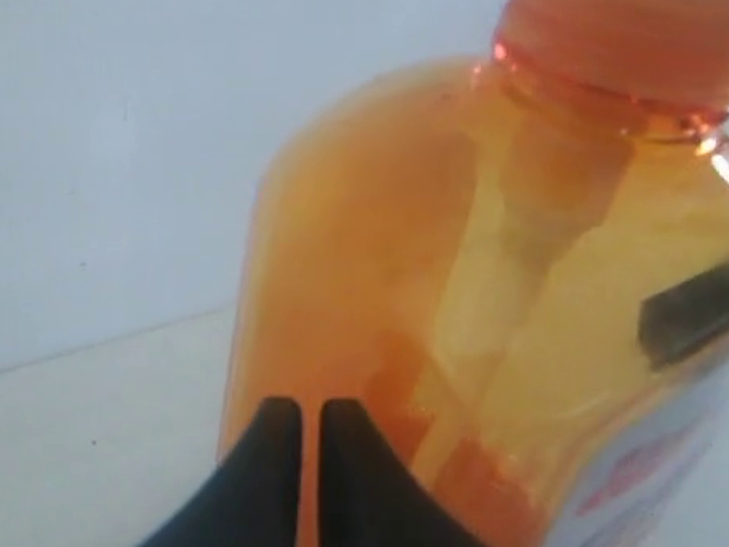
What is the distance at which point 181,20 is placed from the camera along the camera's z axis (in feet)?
0.936

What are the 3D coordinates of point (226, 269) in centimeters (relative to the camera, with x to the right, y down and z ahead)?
(-6.8, -0.2, 38.7)

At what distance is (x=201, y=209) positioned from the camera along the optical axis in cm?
35.2

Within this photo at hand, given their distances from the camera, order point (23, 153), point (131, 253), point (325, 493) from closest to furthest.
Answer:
point (325, 493) → point (23, 153) → point (131, 253)

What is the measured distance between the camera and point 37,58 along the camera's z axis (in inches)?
10.34

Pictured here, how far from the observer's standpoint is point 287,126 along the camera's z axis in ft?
1.150

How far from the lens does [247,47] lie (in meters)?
0.311

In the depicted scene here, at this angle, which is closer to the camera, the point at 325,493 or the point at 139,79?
the point at 325,493

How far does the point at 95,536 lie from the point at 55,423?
5.9 centimetres

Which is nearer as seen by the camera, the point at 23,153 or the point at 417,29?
the point at 23,153

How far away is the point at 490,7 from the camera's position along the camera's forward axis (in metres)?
0.380

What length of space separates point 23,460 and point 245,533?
274 millimetres

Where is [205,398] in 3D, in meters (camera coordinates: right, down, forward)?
(-0.072, 0.056, 0.353)

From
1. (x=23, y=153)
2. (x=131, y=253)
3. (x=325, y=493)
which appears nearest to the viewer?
(x=325, y=493)

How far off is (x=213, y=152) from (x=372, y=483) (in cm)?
26.5

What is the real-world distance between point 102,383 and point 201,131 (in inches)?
4.83

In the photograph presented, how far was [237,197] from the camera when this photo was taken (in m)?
0.360

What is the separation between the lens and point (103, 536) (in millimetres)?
294

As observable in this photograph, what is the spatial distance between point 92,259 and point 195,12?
0.375 feet

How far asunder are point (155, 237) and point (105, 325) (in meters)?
0.052

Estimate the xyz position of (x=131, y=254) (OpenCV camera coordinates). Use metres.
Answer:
(-0.103, -0.008, 0.344)

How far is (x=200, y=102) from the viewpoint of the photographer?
31.4 centimetres
